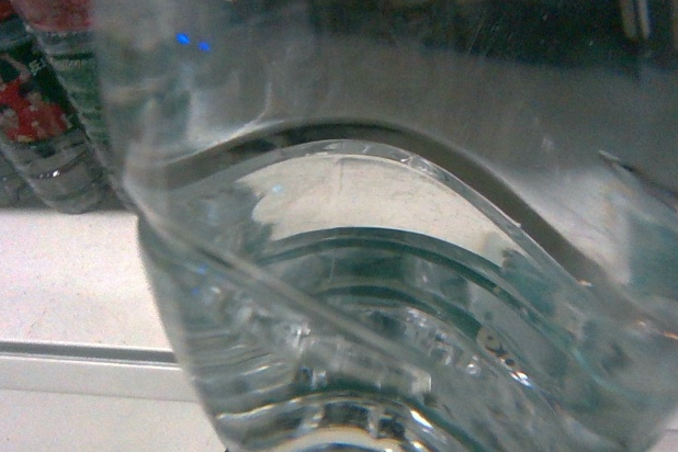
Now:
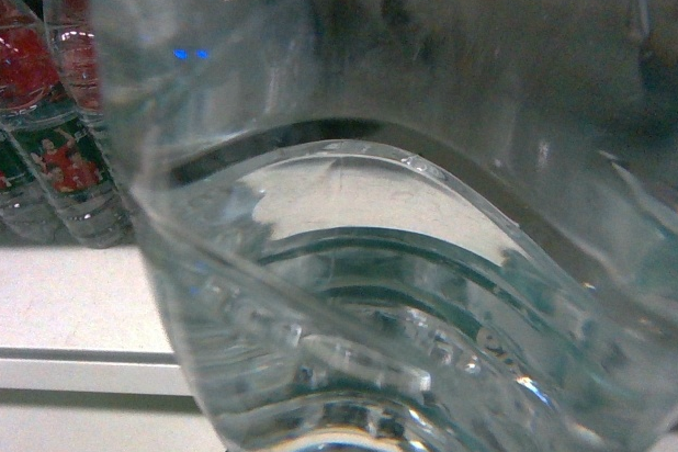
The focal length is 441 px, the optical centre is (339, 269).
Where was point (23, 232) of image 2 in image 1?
out of view
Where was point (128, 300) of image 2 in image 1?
[108, 280]
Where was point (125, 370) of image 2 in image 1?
[104, 370]
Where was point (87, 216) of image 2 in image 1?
[55, 173]
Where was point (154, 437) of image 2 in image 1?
[145, 423]
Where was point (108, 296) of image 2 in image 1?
[82, 275]
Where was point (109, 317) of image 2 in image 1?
[83, 302]
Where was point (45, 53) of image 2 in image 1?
out of view
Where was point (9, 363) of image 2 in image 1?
out of view
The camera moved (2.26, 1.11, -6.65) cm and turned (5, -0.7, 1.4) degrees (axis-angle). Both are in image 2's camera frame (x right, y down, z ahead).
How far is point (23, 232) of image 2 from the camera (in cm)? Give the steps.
Same point in image 1: out of view, so can't triangulate
Depth by eye ≈ 39.4 cm
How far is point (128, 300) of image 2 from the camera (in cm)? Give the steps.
Same point in image 1: (108, 280)
Lens distortion: small
Corrected for the turn = (108, 280) rotated by (-5, 0.7, -1.4) degrees = (114, 324)
Disparity in y = 324 − 300 = 24 px
Pixels from centre = 324 − 269 = 55 px
Depth = (focal length × move down − pixels from centre × move ahead) / disparity = (441 × 1.11 − 55 × (-6.65)) / 24 = (489.51 − (-365.75)) / 24 = 855.26 / 24 = 35.6 cm
